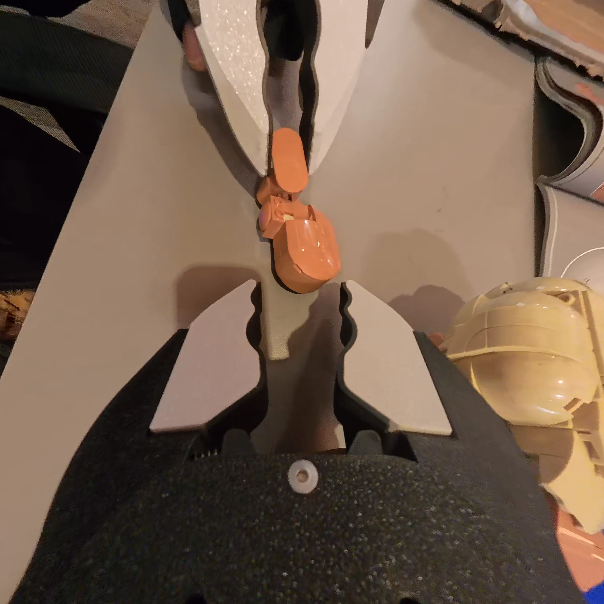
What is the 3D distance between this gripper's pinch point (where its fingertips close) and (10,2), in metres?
0.327

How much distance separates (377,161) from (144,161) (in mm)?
153

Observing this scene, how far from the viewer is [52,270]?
132 mm

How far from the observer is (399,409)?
0.067 meters

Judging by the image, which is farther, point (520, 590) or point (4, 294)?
point (4, 294)

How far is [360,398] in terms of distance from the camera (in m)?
0.069

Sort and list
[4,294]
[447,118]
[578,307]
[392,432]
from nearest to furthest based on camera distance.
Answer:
1. [392,432]
2. [578,307]
3. [4,294]
4. [447,118]

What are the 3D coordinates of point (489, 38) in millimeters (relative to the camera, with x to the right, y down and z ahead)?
(171, -240, 231)

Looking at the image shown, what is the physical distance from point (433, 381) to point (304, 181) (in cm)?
10.4

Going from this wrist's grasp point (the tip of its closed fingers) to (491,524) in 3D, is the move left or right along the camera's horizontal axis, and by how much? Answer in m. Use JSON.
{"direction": "right", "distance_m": 0.034}

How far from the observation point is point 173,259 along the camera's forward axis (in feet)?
0.473

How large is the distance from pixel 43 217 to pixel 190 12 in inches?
6.90

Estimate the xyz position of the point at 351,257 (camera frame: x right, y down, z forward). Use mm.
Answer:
(32, -29, 165)

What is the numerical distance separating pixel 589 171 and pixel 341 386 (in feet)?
0.812

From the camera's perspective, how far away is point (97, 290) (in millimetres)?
134

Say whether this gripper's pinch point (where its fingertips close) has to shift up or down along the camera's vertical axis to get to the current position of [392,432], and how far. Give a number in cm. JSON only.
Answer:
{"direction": "down", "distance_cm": 4.2}

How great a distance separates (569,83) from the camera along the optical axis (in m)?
0.225

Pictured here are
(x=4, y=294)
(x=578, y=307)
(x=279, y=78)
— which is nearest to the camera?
(x=578, y=307)

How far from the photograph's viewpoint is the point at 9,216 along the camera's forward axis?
16.2 centimetres

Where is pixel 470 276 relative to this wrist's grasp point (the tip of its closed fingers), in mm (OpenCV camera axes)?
(119, -9, 34)

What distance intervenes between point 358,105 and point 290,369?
19.7 centimetres

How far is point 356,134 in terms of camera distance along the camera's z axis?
0.604ft

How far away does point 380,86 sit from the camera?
0.197 m

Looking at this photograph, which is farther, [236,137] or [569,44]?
[569,44]

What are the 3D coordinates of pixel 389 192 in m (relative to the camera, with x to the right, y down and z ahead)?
(0.062, -0.078, 0.180)

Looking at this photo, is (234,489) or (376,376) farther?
(376,376)

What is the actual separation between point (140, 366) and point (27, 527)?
0.253 feet
